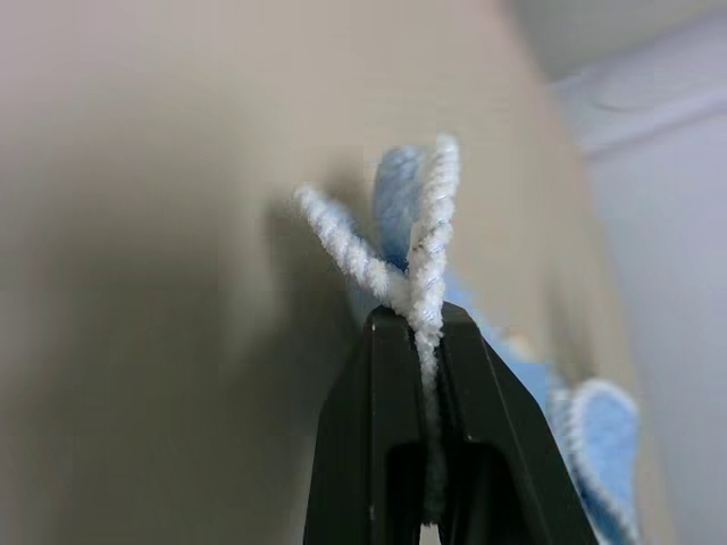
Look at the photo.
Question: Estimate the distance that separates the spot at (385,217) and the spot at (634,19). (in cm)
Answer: Roughly 102.0 cm in a straight line.

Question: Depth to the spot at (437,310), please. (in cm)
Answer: The camera is 7.7 cm from the spot at (437,310).

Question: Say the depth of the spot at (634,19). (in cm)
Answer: Roughly 85.0 cm from the viewpoint.

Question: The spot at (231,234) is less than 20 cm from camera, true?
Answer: Yep

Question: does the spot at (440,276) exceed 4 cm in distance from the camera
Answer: Yep

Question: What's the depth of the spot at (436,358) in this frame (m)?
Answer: Somewhere near 0.072 m.

